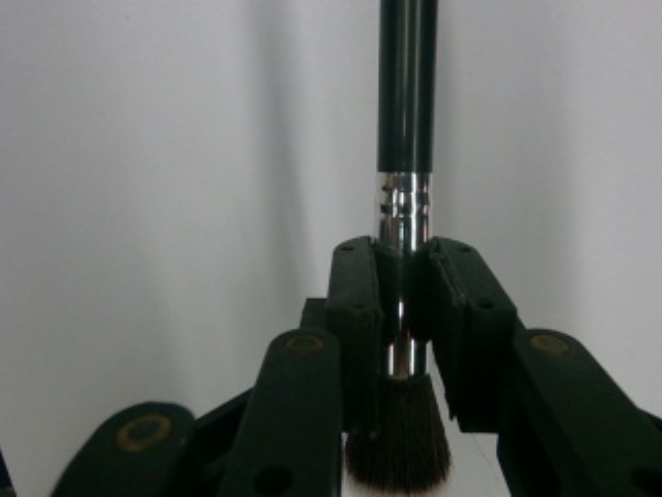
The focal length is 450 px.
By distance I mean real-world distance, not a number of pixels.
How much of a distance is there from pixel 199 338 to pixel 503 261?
11.7 cm

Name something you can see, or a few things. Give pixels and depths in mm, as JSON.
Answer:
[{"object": "dark bristles", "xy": [400, 440], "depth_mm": 85}, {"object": "brush", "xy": [406, 114], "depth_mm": 83}]

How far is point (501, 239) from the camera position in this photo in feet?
0.547

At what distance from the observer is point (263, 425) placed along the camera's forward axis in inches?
2.11

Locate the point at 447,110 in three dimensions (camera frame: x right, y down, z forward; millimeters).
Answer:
(42, -49, 157)

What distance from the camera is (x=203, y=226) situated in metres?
0.158

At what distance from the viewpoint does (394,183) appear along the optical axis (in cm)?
8.8

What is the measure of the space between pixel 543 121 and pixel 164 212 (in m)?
0.139

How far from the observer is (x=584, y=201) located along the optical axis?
167 mm

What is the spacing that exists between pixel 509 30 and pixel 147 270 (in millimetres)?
152

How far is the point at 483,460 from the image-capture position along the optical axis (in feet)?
0.598

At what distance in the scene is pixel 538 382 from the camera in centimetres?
6.0

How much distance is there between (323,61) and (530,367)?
0.123 meters

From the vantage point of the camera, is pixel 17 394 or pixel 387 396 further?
pixel 17 394

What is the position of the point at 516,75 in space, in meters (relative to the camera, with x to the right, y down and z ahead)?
(0.067, -0.062, 0.157)

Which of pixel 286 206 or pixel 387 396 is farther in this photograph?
pixel 286 206

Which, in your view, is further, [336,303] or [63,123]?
[63,123]

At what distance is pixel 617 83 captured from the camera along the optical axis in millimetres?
160
